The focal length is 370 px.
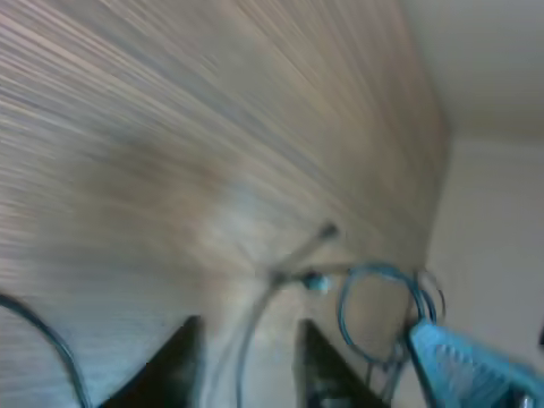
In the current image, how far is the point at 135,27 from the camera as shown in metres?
0.171

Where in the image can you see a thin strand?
[253,317]

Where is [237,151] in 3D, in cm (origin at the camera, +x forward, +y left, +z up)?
(24.4, 2.3, 3.5)

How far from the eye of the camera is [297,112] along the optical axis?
0.967 ft

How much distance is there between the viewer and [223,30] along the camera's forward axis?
0.217 metres

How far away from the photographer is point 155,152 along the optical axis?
0.631ft

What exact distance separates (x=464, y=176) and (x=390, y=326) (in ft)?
1.181

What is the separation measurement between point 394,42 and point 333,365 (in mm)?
450

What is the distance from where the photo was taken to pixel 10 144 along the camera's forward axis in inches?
5.41

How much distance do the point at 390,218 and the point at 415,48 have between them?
0.232 m

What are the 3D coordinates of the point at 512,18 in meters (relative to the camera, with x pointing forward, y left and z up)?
(0.434, -0.278, 0.215)

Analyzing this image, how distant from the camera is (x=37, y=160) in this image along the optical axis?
14.6cm

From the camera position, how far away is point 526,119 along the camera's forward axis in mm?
645

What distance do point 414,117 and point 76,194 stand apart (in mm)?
499

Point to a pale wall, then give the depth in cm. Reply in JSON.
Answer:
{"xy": [527, 170], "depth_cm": 71.9}

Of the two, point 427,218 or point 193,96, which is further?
point 427,218

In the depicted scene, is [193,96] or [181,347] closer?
[181,347]

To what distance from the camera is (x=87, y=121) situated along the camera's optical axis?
0.527 feet

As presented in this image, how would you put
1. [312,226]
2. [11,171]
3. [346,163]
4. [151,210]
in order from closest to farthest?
[11,171] < [151,210] < [312,226] < [346,163]
